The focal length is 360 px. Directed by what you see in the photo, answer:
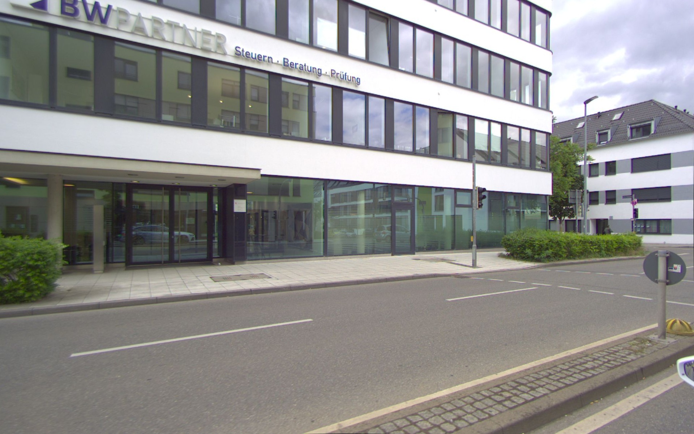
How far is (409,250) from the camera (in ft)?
55.8

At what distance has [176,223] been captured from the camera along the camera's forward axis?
13145mm

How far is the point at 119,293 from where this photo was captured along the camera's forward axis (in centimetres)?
834

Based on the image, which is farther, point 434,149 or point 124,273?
point 434,149

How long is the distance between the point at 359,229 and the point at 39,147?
66.5 meters

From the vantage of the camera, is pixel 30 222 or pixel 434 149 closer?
pixel 434 149

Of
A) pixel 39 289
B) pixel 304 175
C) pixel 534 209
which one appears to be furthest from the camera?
pixel 534 209

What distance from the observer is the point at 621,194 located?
3168cm

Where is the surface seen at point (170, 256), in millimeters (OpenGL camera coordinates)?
(-6598, -1305, -13113)

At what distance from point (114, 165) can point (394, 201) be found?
1085cm

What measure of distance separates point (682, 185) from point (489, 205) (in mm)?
20158

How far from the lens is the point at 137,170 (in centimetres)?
976

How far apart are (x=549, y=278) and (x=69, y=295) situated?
498 inches

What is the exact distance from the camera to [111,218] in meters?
12.3

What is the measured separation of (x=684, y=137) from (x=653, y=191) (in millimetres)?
4806

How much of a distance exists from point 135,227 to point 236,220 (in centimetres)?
355

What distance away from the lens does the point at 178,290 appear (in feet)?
28.8

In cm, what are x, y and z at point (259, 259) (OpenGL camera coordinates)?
(-338, -142, -1336)

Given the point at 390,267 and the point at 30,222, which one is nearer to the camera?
the point at 390,267

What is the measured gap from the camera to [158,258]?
42.3ft

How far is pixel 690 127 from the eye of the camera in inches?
1166

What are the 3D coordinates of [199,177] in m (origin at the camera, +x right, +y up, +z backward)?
(-4.46, 1.21, -10.59)

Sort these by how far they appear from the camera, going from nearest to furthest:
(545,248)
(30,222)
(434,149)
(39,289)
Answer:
(39,289)
(545,248)
(434,149)
(30,222)
